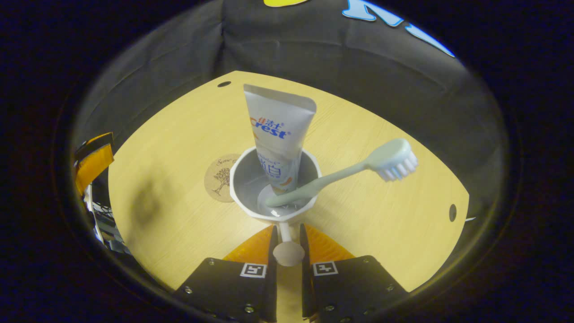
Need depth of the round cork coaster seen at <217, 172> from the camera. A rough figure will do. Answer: About 23 centimetres from the camera.
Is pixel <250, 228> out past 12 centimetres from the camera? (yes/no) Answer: Yes.
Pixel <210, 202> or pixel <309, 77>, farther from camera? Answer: Pixel <309, 77> is further.
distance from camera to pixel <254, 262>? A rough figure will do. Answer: Depth: 7 centimetres.
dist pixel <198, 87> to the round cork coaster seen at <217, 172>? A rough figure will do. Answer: 54 centimetres or so.
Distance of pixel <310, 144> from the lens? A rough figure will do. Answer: It's roughly 27 centimetres from the lens.
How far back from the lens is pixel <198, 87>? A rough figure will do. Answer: It's about 46 centimetres away.
